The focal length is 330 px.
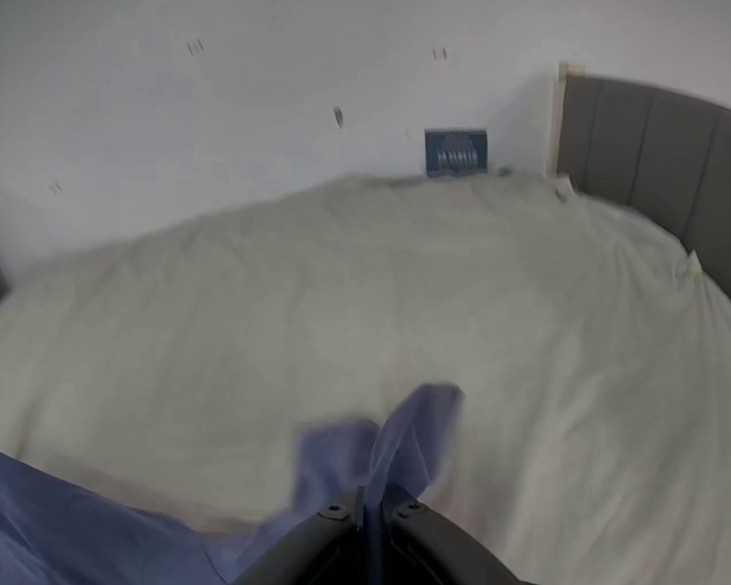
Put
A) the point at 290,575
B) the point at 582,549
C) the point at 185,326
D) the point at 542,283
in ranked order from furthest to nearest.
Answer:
the point at 185,326, the point at 542,283, the point at 582,549, the point at 290,575

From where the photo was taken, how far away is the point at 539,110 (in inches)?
30.86

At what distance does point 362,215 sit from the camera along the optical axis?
61.9 cm

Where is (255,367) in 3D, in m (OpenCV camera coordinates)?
(-0.117, 0.076, 0.327)

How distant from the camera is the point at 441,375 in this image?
28.9 centimetres

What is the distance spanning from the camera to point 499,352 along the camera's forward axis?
0.30 meters

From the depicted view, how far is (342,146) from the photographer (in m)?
0.84

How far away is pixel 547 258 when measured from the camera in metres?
0.42

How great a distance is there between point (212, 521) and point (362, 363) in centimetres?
20.1

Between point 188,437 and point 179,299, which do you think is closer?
point 188,437

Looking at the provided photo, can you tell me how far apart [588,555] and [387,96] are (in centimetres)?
95.2

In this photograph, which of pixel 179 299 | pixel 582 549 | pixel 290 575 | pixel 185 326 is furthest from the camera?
pixel 179 299

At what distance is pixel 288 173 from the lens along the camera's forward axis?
2.869ft

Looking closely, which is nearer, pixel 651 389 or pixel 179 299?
pixel 651 389

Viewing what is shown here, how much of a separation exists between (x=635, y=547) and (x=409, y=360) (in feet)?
0.87

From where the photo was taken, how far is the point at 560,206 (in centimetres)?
56.2

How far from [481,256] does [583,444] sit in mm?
290

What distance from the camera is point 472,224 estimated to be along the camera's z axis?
530mm

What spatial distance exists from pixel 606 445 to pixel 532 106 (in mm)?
927

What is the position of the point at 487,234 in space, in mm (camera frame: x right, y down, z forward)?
(192, -97, 495)

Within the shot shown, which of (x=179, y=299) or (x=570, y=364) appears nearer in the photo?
(x=570, y=364)

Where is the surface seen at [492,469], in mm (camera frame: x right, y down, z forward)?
(98, 132, 211)

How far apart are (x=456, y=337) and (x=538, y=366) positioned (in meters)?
0.09
